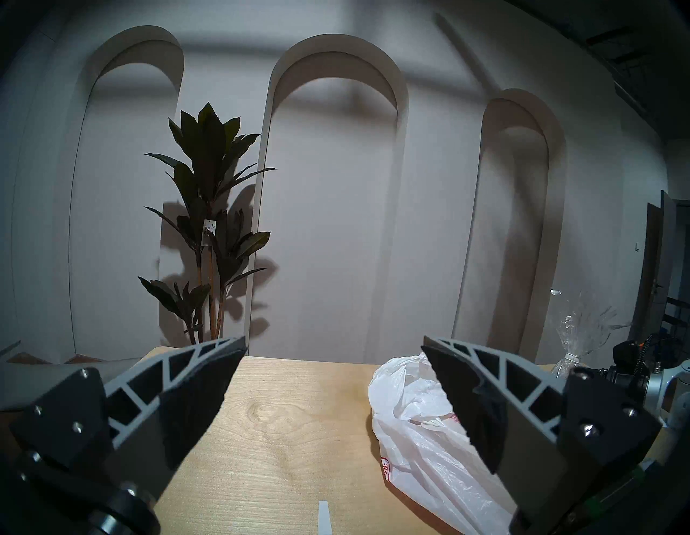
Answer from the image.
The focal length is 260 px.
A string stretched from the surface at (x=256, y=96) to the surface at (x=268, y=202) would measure 0.59 m.
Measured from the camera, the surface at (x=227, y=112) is 1.31 m away.
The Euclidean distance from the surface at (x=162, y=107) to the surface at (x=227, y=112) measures 0.53 m.
